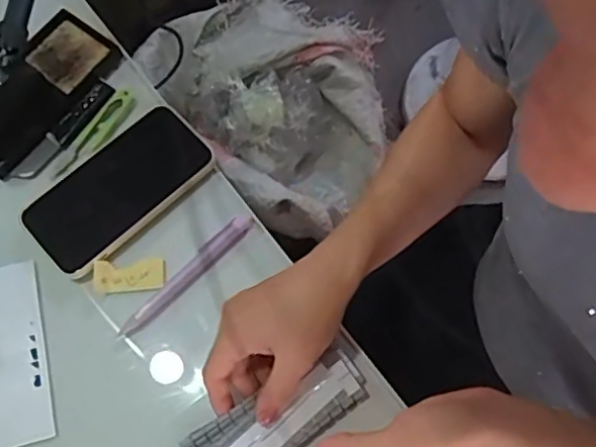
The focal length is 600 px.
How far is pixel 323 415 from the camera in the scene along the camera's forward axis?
0.434m

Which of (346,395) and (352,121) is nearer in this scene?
(346,395)

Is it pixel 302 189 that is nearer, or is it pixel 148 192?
pixel 148 192

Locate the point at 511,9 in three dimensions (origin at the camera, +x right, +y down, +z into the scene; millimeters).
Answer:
(107, -108, 305)

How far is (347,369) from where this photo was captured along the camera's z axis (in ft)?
1.452

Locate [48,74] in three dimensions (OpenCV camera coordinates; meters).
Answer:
(-0.233, -0.139, 0.548)

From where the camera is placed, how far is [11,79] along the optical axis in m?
0.490

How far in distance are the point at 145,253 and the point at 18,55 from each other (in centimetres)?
19.6

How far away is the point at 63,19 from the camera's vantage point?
566 millimetres

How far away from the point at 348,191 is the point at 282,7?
1.086 feet

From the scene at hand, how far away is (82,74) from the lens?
1.799ft

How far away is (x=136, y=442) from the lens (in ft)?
1.498

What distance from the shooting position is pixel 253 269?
0.504m

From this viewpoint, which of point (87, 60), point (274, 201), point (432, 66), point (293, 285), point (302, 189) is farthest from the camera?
point (432, 66)

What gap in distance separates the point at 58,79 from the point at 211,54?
471 millimetres

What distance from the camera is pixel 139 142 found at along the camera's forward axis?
518 millimetres

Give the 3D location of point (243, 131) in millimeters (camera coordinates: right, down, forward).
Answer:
(-87, -146, 948)

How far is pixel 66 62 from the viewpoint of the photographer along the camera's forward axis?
1.817 feet

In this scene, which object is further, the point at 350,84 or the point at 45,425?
the point at 350,84

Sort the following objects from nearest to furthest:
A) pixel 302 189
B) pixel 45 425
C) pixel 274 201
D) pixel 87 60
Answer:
1. pixel 45 425
2. pixel 87 60
3. pixel 274 201
4. pixel 302 189

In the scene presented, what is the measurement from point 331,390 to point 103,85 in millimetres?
340

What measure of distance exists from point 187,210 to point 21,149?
16.1 centimetres

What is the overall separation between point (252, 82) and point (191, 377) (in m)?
0.596
